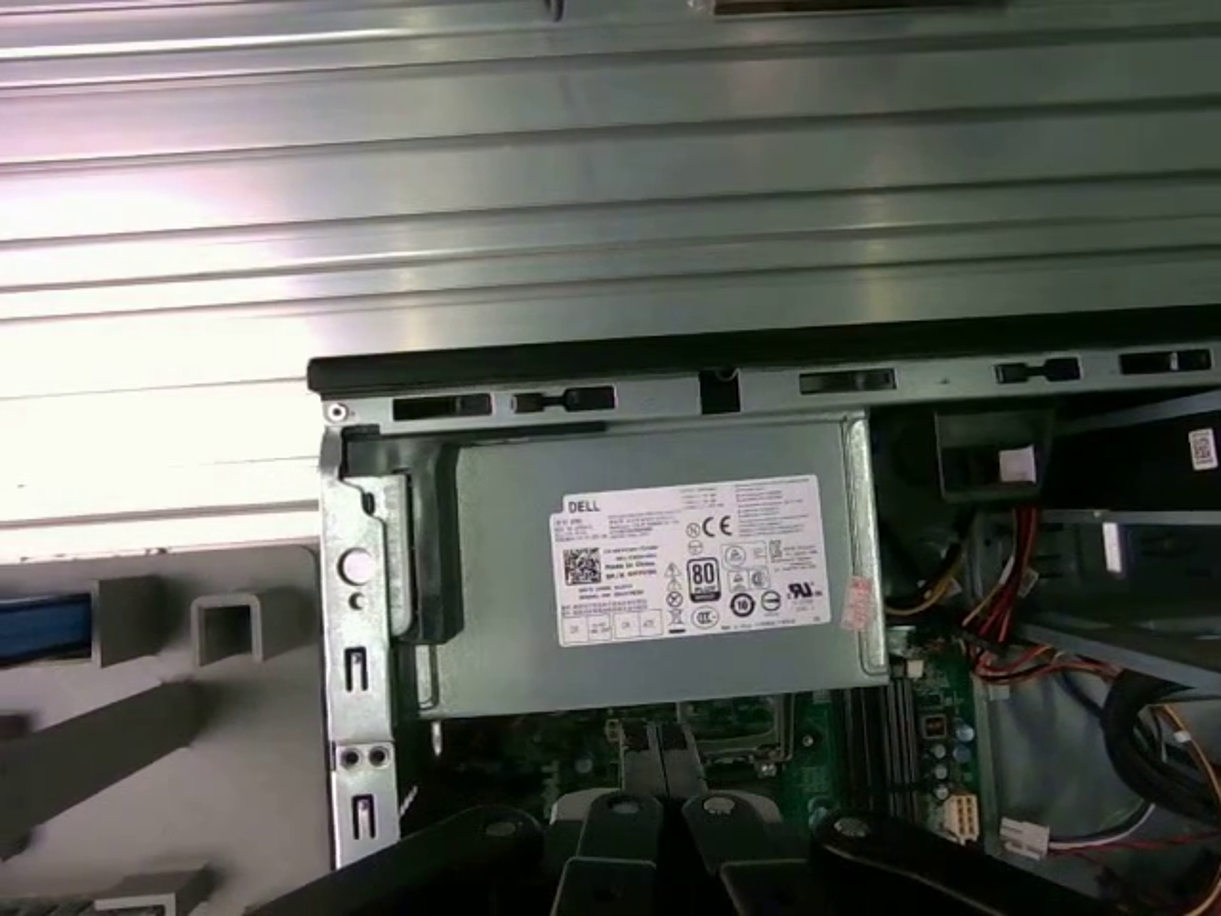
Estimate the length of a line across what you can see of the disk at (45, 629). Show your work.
True size ≈ 2.4 cm
Edges: (42, 599), (48, 657)
Apparent size = √((48 − 42)² + (657 − 599)²) = 58 px
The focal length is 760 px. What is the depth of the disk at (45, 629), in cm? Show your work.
Distance = focal length × true size / apparent size = 760 × 2.4 / 58 = 31.4 cm
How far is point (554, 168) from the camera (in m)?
0.380
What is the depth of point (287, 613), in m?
0.346
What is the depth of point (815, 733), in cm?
35.1
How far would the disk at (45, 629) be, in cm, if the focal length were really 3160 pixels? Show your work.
Distance = focal length × true size / apparent size = 3160 × 2.4 / 58 = 130.8 cm
